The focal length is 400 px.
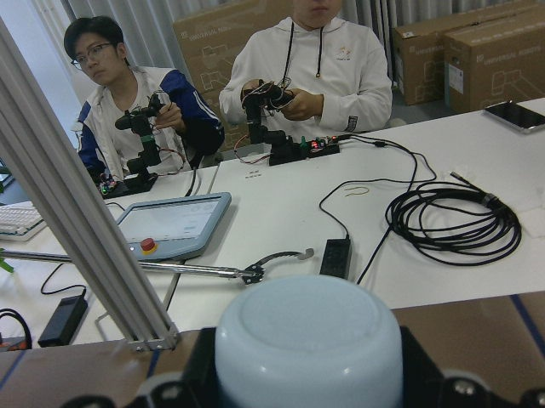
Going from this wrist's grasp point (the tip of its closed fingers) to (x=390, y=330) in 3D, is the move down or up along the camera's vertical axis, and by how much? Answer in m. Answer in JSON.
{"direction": "up", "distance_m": 0.019}

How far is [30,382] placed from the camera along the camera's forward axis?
568 mm

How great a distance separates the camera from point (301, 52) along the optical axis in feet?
4.395

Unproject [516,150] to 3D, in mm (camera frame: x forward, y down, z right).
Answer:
(878, -121, 539)

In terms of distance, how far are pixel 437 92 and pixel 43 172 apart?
9.558ft

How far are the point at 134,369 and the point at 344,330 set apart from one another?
513mm

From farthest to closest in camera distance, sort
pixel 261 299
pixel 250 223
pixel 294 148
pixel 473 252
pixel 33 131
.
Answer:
1. pixel 294 148
2. pixel 250 223
3. pixel 473 252
4. pixel 33 131
5. pixel 261 299

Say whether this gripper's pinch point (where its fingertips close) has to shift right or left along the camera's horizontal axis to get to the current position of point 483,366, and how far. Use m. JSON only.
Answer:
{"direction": "right", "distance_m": 0.218}

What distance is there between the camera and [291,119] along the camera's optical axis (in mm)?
1266

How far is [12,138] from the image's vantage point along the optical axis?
0.380 m

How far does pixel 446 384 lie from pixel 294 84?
1.320 metres

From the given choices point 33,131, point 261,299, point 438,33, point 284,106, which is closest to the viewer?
point 261,299

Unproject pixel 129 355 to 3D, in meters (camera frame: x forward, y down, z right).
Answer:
(0.563, 0.216, -0.206)

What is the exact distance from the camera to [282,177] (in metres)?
1.036

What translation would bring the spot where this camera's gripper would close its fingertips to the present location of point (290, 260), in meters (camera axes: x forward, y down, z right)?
(0.601, 0.051, 0.020)

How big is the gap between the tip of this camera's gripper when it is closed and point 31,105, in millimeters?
350

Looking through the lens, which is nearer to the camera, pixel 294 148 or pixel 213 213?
pixel 213 213

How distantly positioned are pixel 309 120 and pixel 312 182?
39.6 centimetres

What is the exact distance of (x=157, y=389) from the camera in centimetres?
10.8

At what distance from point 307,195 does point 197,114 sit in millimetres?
742

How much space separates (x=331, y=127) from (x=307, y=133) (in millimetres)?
81

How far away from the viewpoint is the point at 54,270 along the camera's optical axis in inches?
36.55

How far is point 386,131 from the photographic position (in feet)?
3.623

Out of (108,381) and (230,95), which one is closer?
(108,381)

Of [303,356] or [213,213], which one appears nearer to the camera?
[303,356]

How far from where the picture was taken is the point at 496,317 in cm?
47.7

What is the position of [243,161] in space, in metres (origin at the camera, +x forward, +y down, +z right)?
(1.168, -0.127, -0.092)
